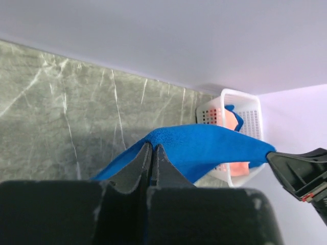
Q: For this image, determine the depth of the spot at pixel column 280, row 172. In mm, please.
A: 345 millimetres
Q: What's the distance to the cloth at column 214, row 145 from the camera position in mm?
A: 224 millimetres
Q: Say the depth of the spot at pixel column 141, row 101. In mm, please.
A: 432 millimetres
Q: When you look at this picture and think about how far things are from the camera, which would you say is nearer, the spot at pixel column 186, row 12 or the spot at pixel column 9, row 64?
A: the spot at pixel column 186, row 12
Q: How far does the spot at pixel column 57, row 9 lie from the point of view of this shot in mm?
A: 209 millimetres
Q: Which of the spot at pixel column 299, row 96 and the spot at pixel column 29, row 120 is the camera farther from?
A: the spot at pixel column 299, row 96
